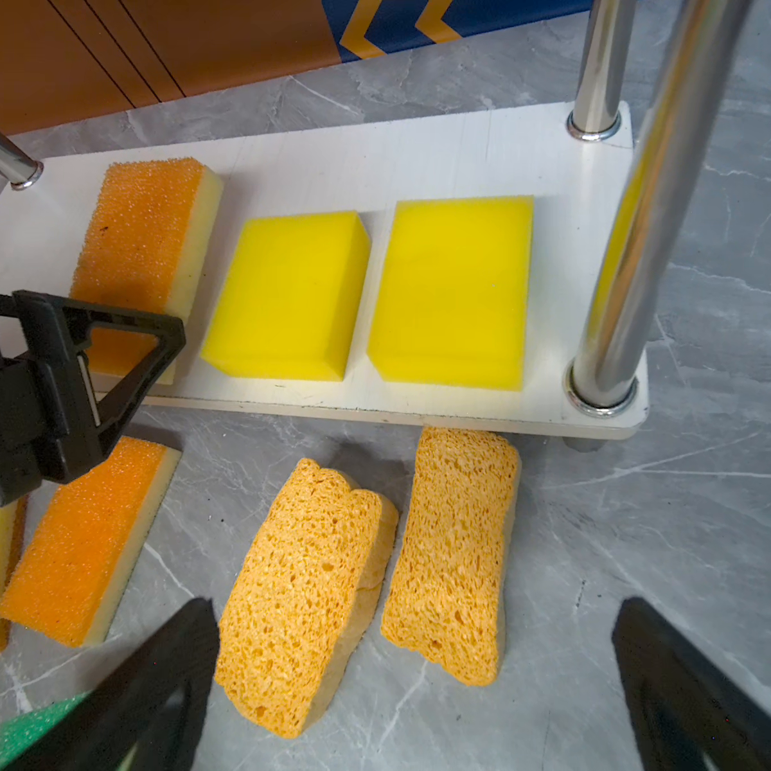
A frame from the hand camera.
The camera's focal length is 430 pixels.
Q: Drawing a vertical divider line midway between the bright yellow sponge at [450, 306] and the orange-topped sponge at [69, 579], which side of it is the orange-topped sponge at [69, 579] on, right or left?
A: Left.
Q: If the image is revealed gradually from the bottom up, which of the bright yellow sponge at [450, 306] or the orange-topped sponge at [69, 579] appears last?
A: The bright yellow sponge.
